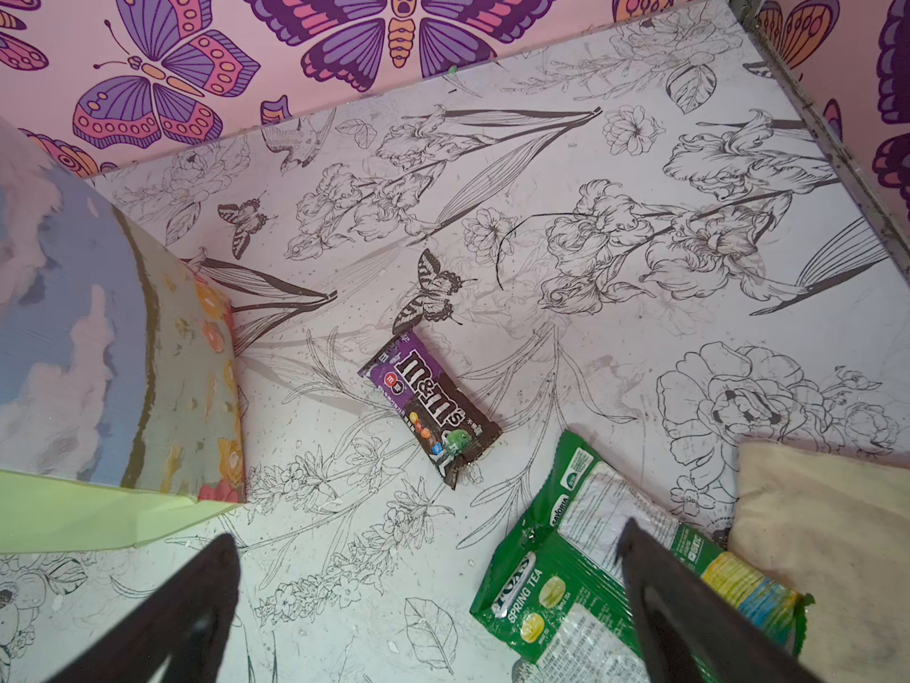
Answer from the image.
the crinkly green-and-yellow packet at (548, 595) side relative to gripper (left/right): Right
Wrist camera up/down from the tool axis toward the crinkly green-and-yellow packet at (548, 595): Down
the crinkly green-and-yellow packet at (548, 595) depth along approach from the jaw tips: 84 mm
